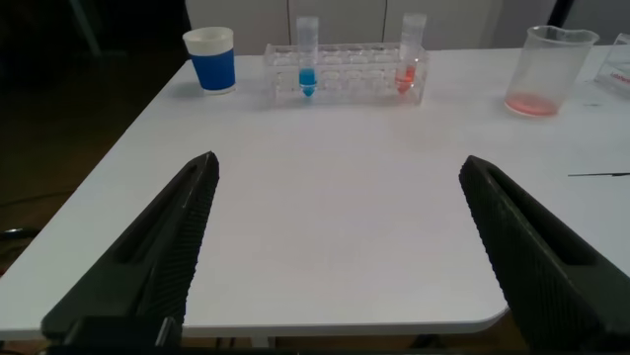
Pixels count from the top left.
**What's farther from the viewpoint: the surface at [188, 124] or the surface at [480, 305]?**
the surface at [188, 124]

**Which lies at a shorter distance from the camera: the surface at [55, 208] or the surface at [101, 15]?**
the surface at [55, 208]

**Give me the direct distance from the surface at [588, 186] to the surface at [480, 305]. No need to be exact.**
roughly 216 millimeters

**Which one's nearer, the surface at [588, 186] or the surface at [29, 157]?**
the surface at [588, 186]

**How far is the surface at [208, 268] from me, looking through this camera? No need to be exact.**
roughly 273 millimeters

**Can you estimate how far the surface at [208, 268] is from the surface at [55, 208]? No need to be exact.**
roughly 1589 millimeters

